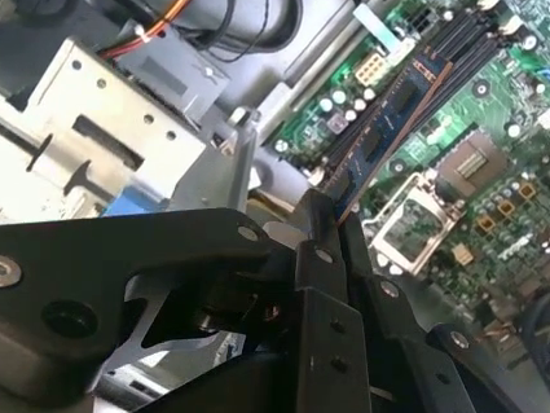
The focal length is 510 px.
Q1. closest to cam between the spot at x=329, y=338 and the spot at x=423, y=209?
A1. the spot at x=329, y=338

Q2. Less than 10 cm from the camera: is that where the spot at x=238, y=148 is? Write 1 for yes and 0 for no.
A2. 0

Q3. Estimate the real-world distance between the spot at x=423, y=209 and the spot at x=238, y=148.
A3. 15.0 cm

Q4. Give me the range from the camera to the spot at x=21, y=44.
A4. 22.3 cm

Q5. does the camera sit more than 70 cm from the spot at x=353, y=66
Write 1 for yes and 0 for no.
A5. 0

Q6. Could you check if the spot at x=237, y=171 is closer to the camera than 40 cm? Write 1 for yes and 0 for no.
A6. 1

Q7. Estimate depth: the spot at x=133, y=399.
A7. 26.3 cm

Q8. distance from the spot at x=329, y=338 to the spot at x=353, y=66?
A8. 27.2 cm

